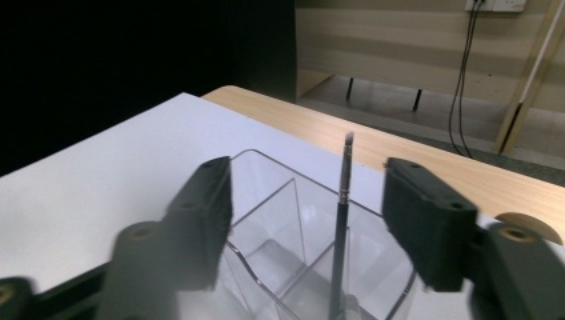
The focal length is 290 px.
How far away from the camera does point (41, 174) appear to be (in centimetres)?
39.6

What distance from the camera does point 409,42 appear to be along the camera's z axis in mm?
1244

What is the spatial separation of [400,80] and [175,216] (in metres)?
1.480

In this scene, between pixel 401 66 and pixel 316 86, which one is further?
pixel 316 86

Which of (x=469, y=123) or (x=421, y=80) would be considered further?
(x=469, y=123)

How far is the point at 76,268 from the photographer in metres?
0.264

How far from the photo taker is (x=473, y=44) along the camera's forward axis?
1103mm

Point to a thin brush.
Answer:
(341, 220)

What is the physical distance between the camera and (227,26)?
95.2cm

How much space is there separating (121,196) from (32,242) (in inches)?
3.59

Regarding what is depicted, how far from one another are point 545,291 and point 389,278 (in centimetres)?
11.1

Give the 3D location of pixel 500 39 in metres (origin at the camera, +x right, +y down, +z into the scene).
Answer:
(0.795, -0.437, 1.046)

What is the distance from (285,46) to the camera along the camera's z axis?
4.003 ft

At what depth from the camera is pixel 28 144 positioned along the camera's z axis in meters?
0.641

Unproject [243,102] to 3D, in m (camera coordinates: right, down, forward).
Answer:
(-0.072, -0.107, 0.541)

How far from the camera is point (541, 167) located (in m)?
1.200

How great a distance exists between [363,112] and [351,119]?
109mm

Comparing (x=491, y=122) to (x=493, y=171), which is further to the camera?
(x=491, y=122)
